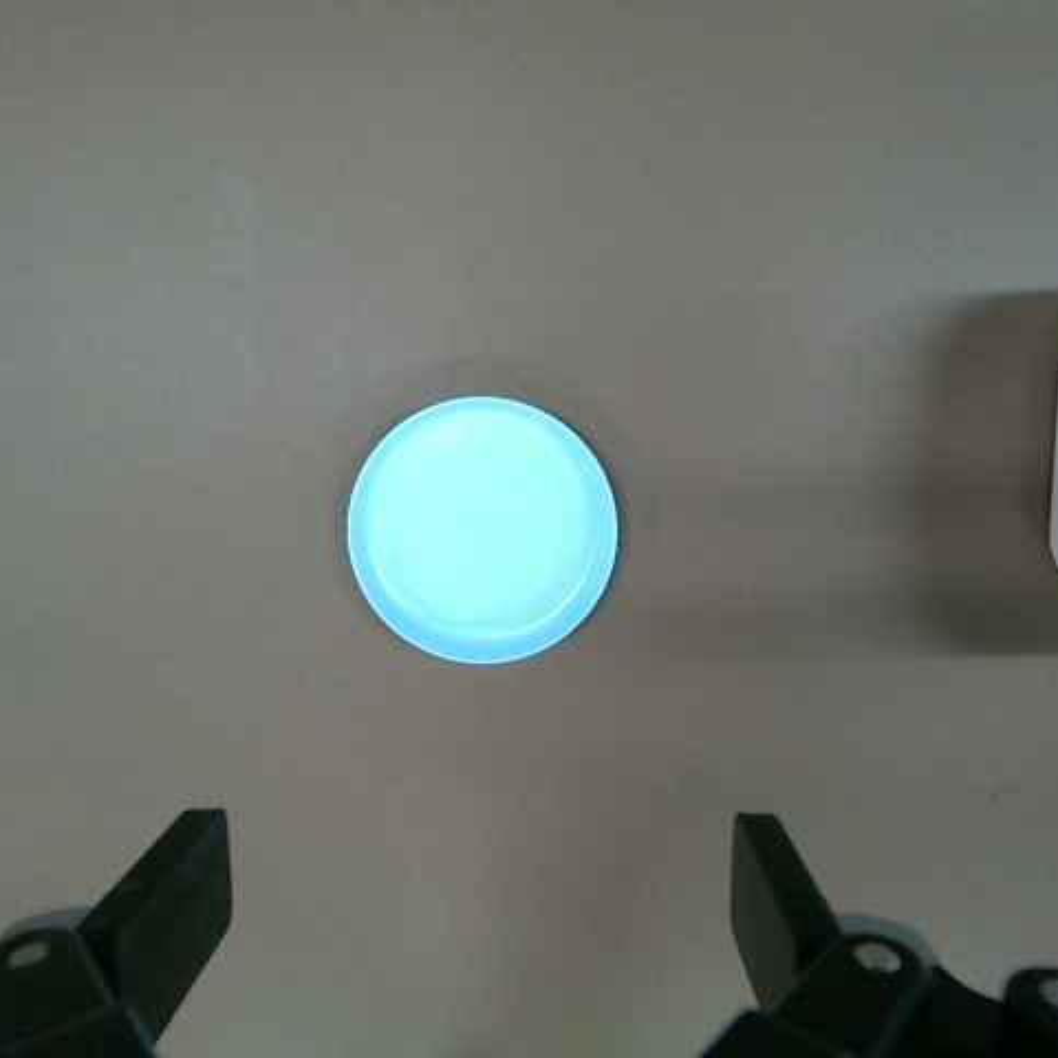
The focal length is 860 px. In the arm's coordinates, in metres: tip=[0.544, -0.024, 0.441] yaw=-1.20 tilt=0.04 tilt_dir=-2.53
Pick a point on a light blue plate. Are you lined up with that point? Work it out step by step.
Light blue plate: at (486, 527)
Going straight down, the gripper lands at: (514, 549)
Error right in the image: about -0.020 m
Error up in the image: about 0.015 m
Image right, in the arm's axes = (cos(yaw), sin(yaw)) = (cos(-1.20), sin(-1.20)) = (0.362, -0.932)
Image up, in the arm's axes = (-sin(yaw), cos(yaw)) = (0.932, 0.362)
Move = error right * image right + error up * image up = -0.020 * (0.362, -0.932) + 0.015 * (0.932, 0.362) = (0.007, 0.024) m
Goal = tip + move = (0.544, -0.024) + (0.007, 0.024) = (0.551, 0.000) m
Length of the move = sqrt(0.007^2 + 0.024^2) = 0.025 m
Lined up (within 0.02 m)? 0.025 >= 0.02, so no
